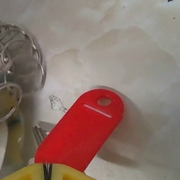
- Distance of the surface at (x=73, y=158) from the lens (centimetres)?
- 10.5 centimetres.
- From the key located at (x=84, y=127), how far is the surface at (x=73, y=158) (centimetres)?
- 1.4 centimetres.
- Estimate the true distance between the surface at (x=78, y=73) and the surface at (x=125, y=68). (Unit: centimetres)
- 2.5 centimetres.
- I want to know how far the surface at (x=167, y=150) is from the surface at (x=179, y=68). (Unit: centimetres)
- 3.3 centimetres.
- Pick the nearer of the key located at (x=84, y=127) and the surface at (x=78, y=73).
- The key located at (x=84, y=127).
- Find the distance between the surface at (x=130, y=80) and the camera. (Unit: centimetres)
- 12.1 centimetres.
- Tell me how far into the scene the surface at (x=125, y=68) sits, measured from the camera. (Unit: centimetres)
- 12.3 centimetres.
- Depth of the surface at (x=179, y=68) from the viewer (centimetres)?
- 11.1 centimetres.
